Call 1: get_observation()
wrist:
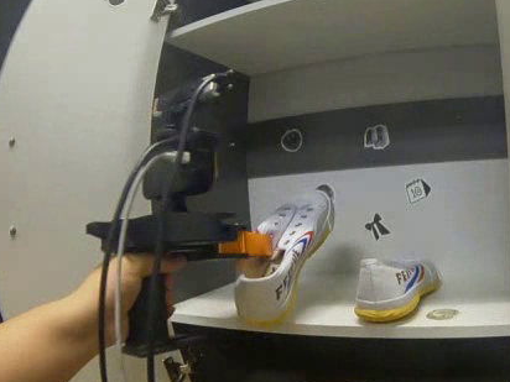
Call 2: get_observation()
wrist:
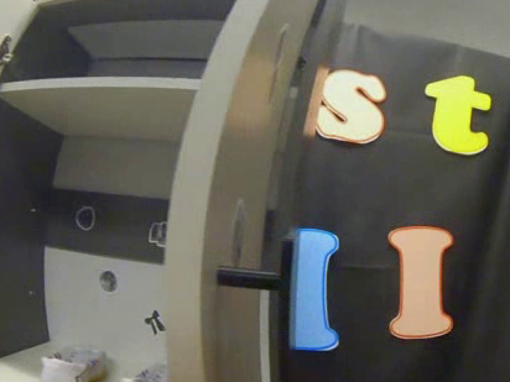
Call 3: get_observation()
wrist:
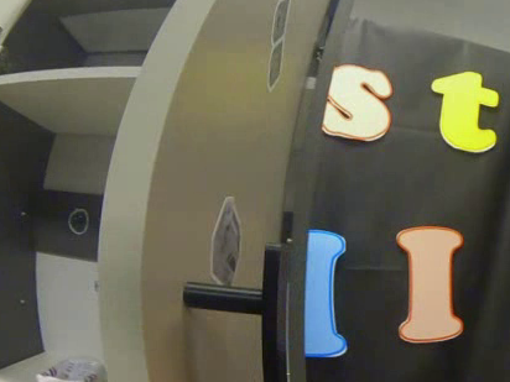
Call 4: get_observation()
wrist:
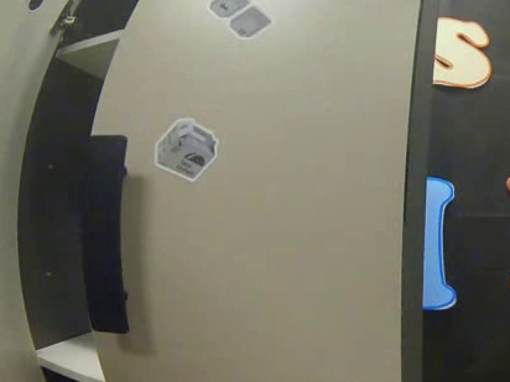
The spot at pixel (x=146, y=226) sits 28.7 cm from the camera.
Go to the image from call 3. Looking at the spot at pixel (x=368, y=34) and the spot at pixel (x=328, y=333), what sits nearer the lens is the spot at pixel (x=328, y=333).
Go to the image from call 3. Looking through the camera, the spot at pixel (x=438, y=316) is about 79.7 cm away.
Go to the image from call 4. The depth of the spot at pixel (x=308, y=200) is 28.7 cm.
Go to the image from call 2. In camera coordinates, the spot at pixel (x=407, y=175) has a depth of 92.6 cm.
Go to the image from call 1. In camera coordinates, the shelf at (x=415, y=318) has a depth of 37.7 cm.
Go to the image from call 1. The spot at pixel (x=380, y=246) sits 63.1 cm from the camera.
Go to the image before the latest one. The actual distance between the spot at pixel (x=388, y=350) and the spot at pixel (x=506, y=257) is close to 39.5 cm.
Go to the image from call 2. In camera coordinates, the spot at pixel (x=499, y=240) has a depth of 84.7 cm.
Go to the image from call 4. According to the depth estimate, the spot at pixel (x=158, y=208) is 28.7 cm from the camera.
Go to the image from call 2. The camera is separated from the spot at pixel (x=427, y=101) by 97.6 cm.
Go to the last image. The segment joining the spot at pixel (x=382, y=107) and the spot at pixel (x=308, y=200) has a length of 9.7 cm.
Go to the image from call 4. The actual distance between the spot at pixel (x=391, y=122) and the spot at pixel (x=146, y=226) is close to 20.5 cm.
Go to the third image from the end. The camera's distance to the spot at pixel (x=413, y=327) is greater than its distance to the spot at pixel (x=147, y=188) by 12.5 cm.
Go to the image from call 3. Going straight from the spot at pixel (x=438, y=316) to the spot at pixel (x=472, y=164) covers 44.3 cm.
